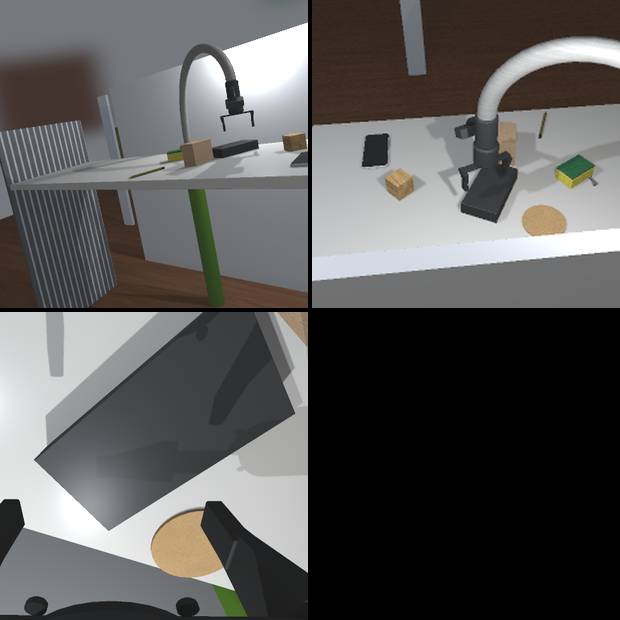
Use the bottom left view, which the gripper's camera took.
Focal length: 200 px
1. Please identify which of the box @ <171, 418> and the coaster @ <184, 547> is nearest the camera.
The box
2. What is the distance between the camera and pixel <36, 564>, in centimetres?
About 50.5 cm
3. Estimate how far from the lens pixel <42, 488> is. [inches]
About 7.1 in
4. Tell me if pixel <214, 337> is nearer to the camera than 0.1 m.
No
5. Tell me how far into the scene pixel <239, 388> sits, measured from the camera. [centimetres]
About 14.5 cm
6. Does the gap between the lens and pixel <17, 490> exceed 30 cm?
No
